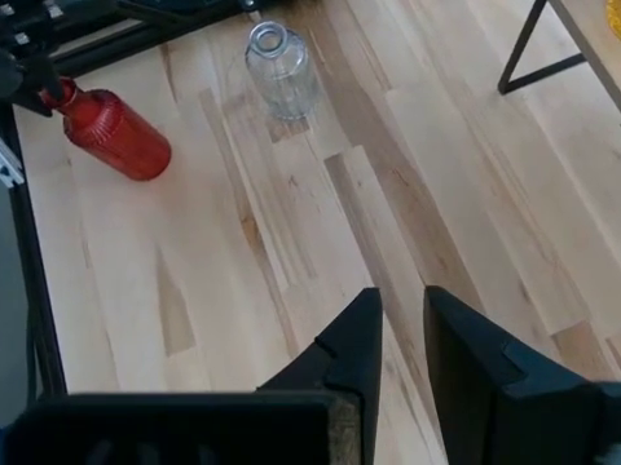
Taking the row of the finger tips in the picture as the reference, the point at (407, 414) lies below it.
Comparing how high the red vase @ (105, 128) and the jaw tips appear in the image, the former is higher.
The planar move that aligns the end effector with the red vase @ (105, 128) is 240 mm to the left and 12 mm up.
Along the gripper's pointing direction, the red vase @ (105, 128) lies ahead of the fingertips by 281 mm.
